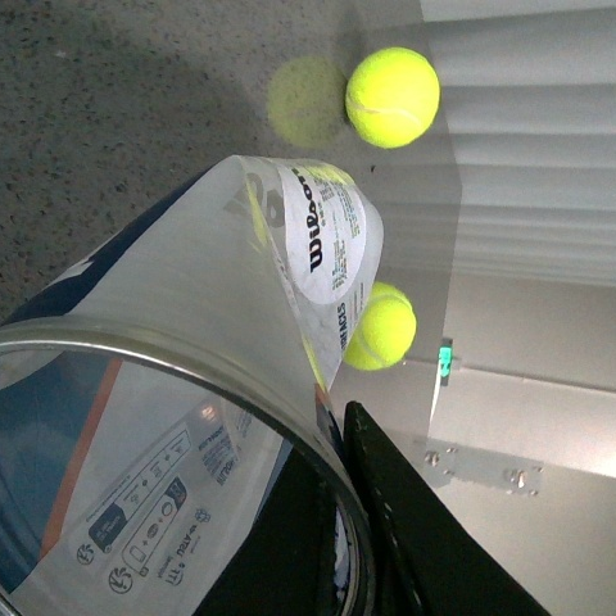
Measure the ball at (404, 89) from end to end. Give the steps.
Actual size ≈ 6.4 cm
Opposite edges: (353, 123), (433, 70)
Size in pixels = sqrt((433 - 353)^2 + (123 - 70)^2) = 96 px
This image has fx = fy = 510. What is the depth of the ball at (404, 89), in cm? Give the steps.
Depth = focal length * actual size / size in pixels = 510 * 6.4 / 96 = 34.0 cm
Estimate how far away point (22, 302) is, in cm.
14.9
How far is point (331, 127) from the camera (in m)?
0.366
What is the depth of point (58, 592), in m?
0.104
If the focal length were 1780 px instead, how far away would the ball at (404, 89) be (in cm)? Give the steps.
Depth = focal length * actual size / size in pixels = 1780 * 6.4 / 96 = 118.7 cm
